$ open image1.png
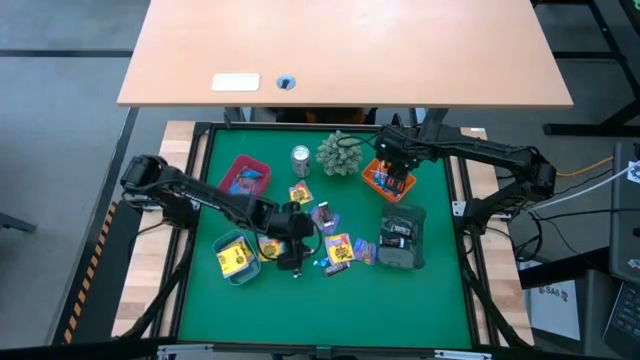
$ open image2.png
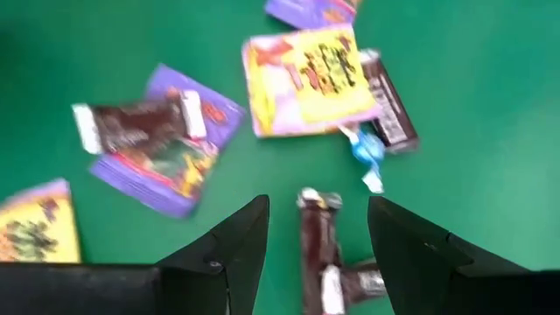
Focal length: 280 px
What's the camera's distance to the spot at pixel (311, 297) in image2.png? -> The spot at pixel (311, 297) in image2.png sits about 17.7 cm away.
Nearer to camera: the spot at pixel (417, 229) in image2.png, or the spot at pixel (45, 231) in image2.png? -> The spot at pixel (417, 229) in image2.png, I think.
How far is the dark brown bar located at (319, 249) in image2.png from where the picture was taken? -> Depth: 18.1 cm.
